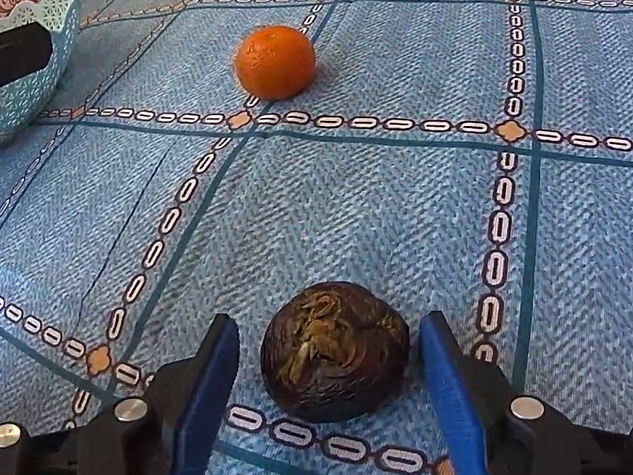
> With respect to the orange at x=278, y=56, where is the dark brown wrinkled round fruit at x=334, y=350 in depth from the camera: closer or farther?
closer
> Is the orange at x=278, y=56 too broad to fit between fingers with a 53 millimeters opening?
No
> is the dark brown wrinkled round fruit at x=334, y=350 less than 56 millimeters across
Yes
